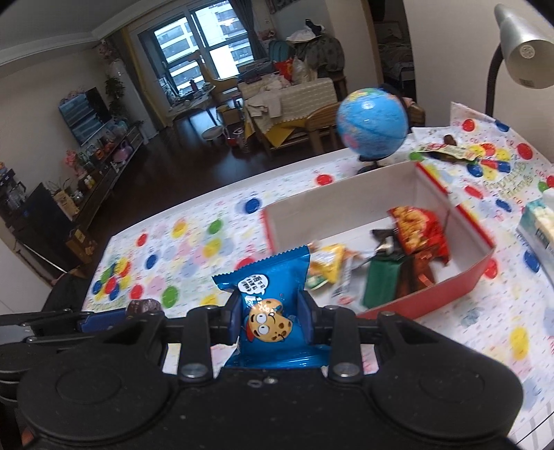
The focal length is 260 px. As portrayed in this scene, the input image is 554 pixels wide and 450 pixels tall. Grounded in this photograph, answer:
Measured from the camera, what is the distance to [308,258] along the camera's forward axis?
0.16 m

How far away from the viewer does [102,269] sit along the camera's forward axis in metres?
0.61

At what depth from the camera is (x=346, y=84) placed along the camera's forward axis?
1809mm

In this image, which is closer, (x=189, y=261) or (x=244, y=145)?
(x=189, y=261)

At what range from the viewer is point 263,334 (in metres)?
0.12

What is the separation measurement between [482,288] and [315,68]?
195.4cm

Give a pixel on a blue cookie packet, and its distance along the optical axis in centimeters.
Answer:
[264, 305], 13.2 centimeters

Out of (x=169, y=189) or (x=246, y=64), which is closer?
(x=169, y=189)

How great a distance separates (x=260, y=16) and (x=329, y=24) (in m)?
2.80

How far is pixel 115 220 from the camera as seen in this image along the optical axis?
239.4 cm

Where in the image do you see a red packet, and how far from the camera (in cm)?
(417, 230), 33.3 cm

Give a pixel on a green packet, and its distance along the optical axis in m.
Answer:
(382, 282), 0.330 m

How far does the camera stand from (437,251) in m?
0.33

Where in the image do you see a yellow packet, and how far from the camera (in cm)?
[327,264], 38.2 cm

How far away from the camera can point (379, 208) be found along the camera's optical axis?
1.421 ft

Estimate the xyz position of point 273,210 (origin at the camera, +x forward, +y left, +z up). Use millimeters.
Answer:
(407, -2, 39)

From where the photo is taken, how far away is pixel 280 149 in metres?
2.21

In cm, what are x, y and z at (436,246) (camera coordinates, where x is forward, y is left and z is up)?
(32.2, -24.0, -1.5)

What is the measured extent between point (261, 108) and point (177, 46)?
3495 mm

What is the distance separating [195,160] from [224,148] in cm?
34.9

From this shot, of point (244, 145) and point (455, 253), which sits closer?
point (455, 253)
